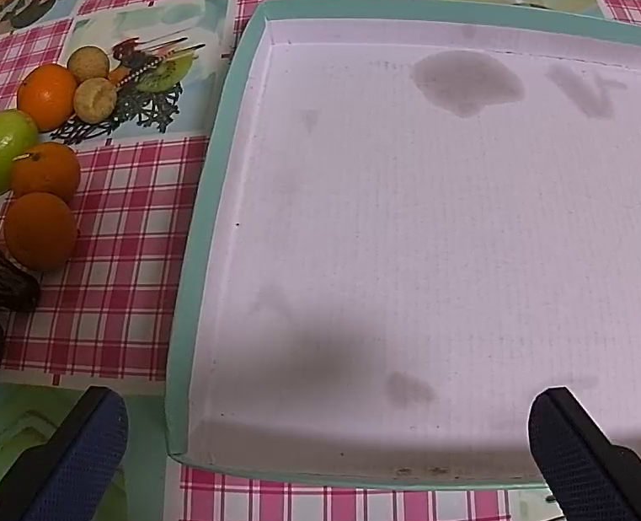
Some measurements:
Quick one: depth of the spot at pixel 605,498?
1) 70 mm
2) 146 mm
1
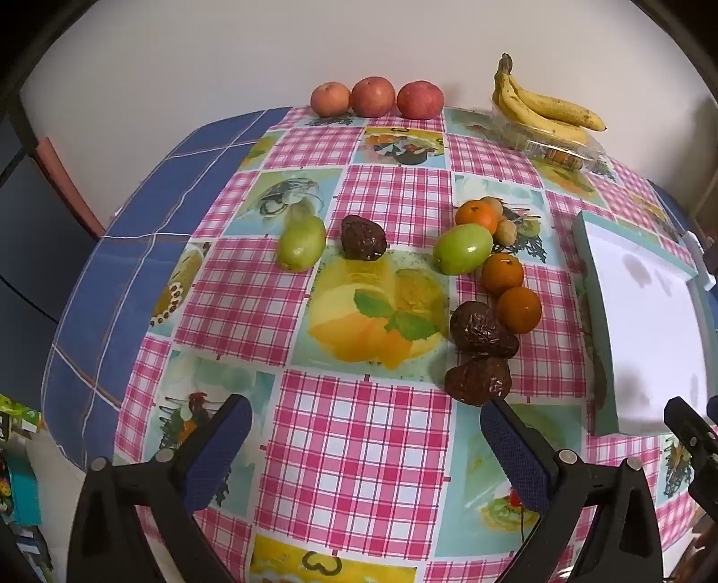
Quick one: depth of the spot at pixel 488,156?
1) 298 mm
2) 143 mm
1
